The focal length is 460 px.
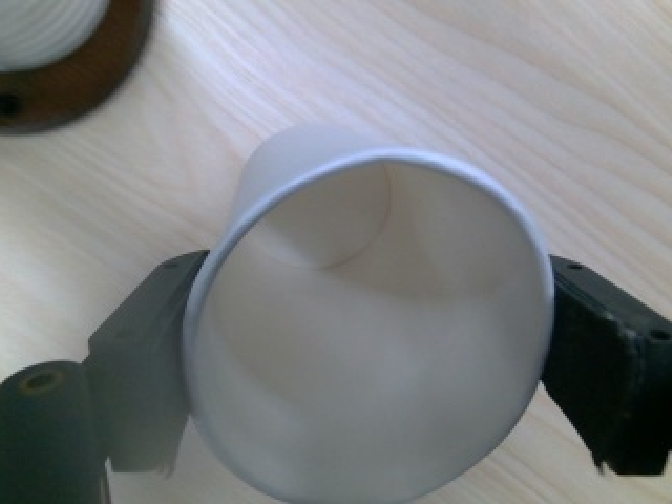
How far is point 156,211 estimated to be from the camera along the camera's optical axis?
0.173m

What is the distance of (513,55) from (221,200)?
0.130 meters

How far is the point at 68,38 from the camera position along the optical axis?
149mm

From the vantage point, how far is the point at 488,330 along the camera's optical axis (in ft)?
0.314

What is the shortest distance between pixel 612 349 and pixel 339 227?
0.111 m

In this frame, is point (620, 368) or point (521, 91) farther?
point (521, 91)

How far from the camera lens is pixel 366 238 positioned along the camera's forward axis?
17.2cm

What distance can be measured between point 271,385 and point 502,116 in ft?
0.479

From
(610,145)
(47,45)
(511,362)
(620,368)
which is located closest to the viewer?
(620,368)

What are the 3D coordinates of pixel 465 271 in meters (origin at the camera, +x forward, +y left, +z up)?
(0.103, -0.029, -0.004)

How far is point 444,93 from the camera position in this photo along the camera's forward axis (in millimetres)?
182

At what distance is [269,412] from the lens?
9.1 cm

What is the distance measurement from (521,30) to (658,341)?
0.159m

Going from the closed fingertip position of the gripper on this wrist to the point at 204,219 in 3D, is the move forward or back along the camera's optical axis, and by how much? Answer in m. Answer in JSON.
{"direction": "forward", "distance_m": 0.063}

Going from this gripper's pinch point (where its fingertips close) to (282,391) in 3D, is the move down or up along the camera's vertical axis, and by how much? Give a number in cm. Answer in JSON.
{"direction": "down", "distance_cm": 2.4}

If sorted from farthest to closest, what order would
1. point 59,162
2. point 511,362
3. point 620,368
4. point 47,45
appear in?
point 59,162 → point 47,45 → point 511,362 → point 620,368

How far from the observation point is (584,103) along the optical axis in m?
0.189

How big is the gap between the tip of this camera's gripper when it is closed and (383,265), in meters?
0.048

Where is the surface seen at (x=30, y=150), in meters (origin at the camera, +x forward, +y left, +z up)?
(0.166, 0.114, 0.038)

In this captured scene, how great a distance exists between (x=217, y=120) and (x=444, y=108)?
0.293 ft

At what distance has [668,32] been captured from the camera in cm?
19.1

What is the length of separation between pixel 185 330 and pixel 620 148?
0.641ft

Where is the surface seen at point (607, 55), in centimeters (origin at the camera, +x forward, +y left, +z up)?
(18.9, -11.2, 8.1)

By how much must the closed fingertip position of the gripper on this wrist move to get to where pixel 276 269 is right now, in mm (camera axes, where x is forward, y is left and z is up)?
(53, 28, 0)

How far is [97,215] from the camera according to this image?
0.171 metres

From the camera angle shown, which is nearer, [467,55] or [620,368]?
[620,368]

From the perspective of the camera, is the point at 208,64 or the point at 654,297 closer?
the point at 208,64
